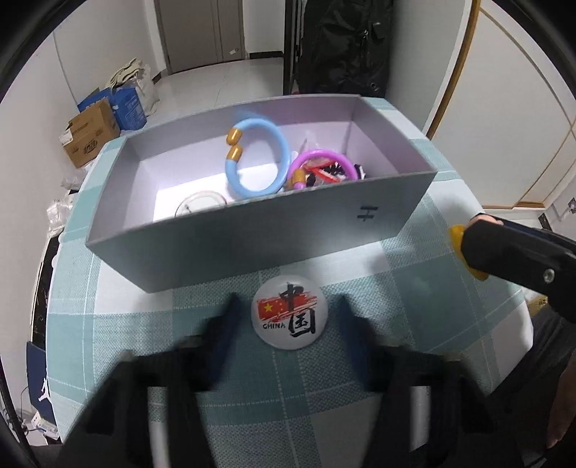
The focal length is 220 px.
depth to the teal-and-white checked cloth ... 9 centimeters
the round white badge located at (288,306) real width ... 4 centimeters
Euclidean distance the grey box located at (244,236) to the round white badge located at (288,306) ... 4 centimeters
